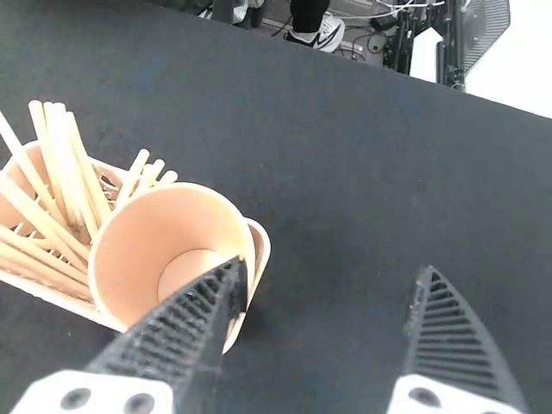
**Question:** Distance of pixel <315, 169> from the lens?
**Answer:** about 39.2 centimetres

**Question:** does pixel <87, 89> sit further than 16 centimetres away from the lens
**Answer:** yes

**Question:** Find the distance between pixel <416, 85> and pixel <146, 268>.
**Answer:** about 35.9 centimetres

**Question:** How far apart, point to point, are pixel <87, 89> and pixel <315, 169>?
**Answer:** about 24.0 centimetres

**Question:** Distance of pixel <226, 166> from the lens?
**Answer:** about 38.1 centimetres

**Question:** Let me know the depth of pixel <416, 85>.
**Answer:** about 44.0 centimetres

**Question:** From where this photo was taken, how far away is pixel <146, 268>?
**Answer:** about 22.4 centimetres

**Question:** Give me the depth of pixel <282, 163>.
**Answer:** about 38.9 centimetres

